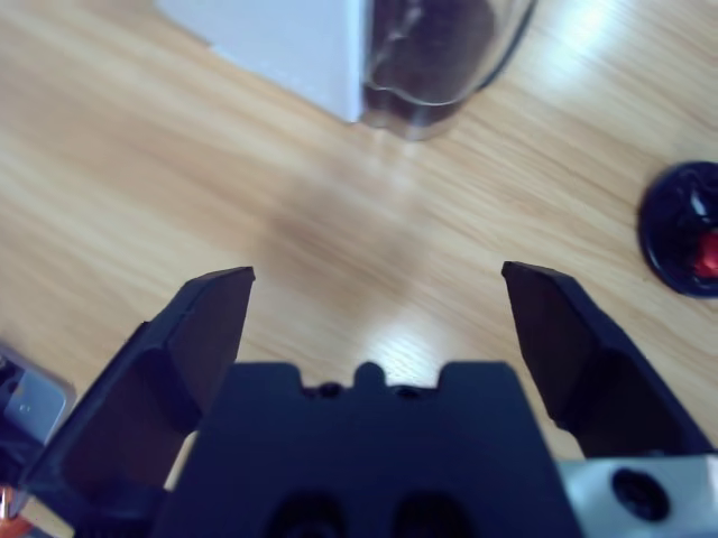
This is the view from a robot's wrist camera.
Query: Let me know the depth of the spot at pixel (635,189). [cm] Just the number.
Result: 25.8
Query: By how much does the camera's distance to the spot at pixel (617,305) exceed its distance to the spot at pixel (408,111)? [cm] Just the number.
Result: 3.7
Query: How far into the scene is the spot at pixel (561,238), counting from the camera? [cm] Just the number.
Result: 25.5
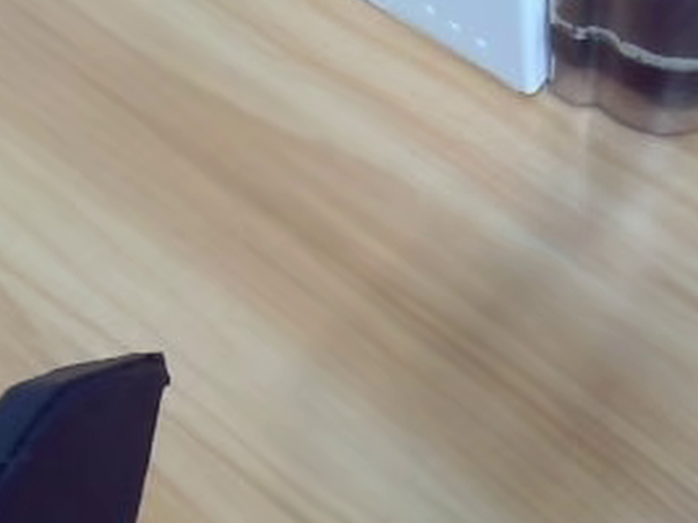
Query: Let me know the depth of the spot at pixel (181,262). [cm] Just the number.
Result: 31.8
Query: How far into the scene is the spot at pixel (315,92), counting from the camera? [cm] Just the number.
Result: 32.7
